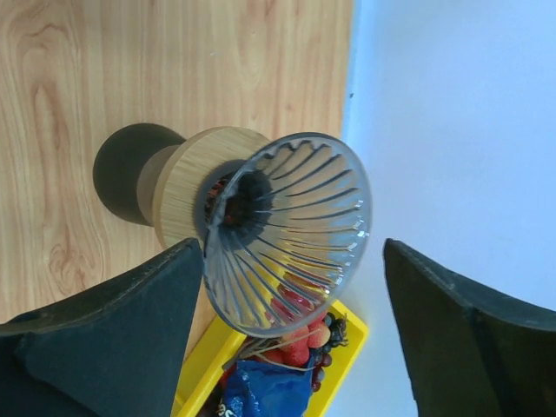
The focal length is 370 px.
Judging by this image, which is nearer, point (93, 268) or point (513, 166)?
point (93, 268)

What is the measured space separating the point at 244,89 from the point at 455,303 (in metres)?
0.351

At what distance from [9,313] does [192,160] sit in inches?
8.53

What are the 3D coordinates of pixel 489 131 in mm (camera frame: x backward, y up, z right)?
(-395, 84, 232)

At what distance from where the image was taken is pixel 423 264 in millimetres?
110

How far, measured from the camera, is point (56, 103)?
0.952 feet

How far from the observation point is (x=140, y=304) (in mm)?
93

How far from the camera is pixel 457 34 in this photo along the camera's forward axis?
40.7 centimetres

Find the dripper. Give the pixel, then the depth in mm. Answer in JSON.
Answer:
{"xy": [306, 200], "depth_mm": 237}

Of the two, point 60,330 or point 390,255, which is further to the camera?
point 390,255

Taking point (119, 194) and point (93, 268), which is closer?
point (119, 194)

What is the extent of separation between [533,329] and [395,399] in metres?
0.560

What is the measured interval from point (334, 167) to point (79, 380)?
166mm

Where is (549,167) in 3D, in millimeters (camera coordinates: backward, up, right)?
(-357, 41, 272)

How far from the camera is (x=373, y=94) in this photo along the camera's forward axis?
499 millimetres

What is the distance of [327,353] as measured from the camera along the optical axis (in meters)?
0.542

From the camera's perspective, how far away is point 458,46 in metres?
0.407

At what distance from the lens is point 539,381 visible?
0.055m
